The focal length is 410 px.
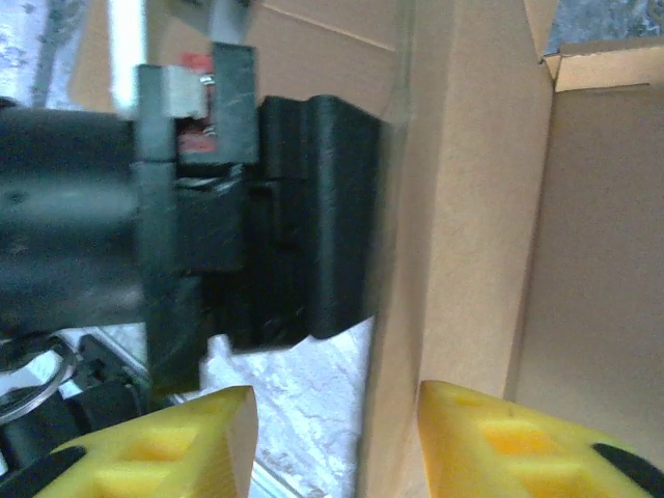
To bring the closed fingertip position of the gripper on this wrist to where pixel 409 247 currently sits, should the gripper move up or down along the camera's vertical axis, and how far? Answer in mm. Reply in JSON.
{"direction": "up", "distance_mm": 36}

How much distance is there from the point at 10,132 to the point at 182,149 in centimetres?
4.3

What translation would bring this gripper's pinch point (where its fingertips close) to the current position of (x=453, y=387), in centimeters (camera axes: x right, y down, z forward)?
(2.5, -0.6, -0.7)

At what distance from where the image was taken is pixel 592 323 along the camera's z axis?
0.258 metres

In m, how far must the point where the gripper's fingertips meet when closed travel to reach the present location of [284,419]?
0.306

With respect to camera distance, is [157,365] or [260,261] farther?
[260,261]

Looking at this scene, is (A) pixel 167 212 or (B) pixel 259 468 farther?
(B) pixel 259 468

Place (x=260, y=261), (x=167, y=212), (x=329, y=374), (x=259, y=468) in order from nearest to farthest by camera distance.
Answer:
(x=167, y=212) < (x=260, y=261) < (x=329, y=374) < (x=259, y=468)

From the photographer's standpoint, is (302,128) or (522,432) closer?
(522,432)

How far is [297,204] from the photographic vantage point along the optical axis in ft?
0.317

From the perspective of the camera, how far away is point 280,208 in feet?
0.310

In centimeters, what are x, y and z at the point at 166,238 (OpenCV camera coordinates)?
(-2.9, -0.2, 6.9)

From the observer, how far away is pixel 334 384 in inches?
13.57

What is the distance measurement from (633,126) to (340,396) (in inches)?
11.15

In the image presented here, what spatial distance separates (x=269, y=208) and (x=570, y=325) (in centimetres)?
24.7

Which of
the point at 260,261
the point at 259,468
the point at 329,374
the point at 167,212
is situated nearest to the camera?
the point at 167,212

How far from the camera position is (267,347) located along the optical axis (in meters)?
0.097

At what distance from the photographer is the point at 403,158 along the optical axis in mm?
103

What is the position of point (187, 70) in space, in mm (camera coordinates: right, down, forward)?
(-27, -33, 73)

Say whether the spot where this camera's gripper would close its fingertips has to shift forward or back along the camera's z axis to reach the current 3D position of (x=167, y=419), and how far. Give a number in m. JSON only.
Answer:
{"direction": "back", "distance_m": 0.019}

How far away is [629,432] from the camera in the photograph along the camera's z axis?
0.253m

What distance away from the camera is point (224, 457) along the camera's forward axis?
0.067 metres

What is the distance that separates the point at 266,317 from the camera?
0.097m

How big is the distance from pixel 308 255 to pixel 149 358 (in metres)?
0.042

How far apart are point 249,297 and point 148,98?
0.153 ft

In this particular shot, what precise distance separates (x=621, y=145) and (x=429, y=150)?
0.683 ft

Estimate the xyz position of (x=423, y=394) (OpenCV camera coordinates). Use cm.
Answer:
(1.9, 3.1, 8.6)
